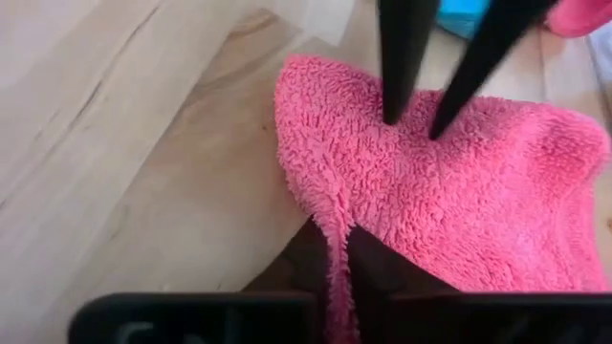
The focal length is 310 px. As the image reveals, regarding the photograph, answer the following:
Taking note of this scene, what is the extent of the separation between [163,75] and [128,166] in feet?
0.104

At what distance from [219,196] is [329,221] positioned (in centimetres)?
3.3

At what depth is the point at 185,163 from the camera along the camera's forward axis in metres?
0.091

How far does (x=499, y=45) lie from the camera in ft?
0.279

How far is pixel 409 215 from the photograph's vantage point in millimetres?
106

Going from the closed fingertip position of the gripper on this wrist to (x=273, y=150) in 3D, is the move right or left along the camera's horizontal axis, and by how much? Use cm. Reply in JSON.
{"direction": "left", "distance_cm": 2.1}

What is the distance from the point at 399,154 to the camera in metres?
0.115

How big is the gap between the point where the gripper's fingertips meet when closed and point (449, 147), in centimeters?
5.5

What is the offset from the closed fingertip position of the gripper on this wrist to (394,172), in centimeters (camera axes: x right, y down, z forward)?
(2.1, -1.9, 0.2)

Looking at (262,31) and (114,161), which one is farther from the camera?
(262,31)

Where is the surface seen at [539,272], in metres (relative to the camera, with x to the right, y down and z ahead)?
(0.084, 0.036, 0.110)

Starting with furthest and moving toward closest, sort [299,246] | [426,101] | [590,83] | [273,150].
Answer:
1. [590,83]
2. [426,101]
3. [273,150]
4. [299,246]

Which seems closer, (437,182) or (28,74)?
(28,74)

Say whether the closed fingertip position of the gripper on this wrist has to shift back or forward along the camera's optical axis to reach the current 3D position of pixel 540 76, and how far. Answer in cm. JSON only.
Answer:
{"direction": "forward", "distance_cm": 6.4}

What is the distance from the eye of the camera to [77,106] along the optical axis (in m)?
0.086

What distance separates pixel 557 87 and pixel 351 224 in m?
0.165

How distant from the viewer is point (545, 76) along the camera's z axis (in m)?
0.175

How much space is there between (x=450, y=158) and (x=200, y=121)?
0.299 feet

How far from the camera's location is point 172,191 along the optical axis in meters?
0.087

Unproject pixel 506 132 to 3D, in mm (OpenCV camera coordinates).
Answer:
(81, -16, 123)

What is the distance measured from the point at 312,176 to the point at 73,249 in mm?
65

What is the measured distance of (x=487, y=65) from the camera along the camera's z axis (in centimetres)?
8.9

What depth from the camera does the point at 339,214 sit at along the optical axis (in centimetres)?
9.3

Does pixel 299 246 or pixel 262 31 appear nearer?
pixel 299 246

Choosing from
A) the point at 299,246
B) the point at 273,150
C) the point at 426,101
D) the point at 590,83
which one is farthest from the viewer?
the point at 590,83

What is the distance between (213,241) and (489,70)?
93mm

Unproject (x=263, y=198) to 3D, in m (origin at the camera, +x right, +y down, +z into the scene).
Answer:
(-0.013, 0.008, 0.094)
